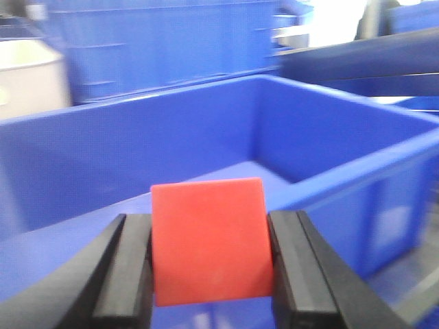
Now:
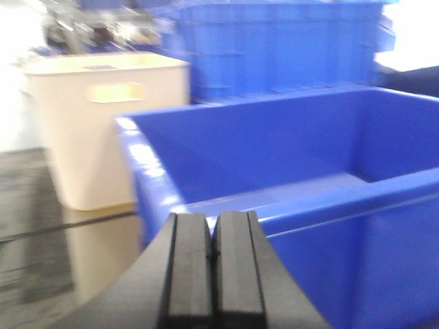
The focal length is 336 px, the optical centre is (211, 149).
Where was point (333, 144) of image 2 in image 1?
[232, 134]
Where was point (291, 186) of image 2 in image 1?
[192, 181]
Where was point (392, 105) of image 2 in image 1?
[283, 93]
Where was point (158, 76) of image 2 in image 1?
[22, 76]
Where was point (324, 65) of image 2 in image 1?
[219, 53]
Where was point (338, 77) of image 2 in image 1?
[235, 65]
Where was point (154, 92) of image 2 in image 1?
[20, 94]
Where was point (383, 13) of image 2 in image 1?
out of view
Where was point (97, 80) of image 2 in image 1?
out of view
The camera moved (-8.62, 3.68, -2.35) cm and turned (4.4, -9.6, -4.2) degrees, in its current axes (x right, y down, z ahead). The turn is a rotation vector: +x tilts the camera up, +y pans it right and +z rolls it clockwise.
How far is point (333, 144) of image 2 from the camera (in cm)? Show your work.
In image 1: (232, 134)
Lens distortion: small
Corrected for the turn = (232, 134) rotated by (-4.4, 9.6, 4.2) degrees = (290, 164)
Disparity in x = 290 - 333 = -43 px
Pixels from centre = 290 - 211 = 79 px
Depth = (focal length * move right - pixels from centre * move ahead) / disparity = (336 * (-8.62) - 79 * (-2.35)) / (-43) = (-2896.32 - (-185.65)) / (-43) = -2710.67 / (-43) = 63.0 cm
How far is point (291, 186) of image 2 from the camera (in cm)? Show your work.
In image 1: (192, 181)
Lens distortion: small
Corrected for the turn = (192, 181) rotated by (-4.4, 9.6, 4.2) degrees = (245, 208)
Disparity in x = 245 - 291 = -46 px
Pixels from centre = 245 - 211 = 34 px
Depth = (focal length * move right - pixels from centre * move ahead) / disparity = (336 * (-8.62) - 34 * (-2.35)) / (-46) = (-2896.32 - (-79.9)) / (-46) = -2816.42 / (-46) = 61.2 cm
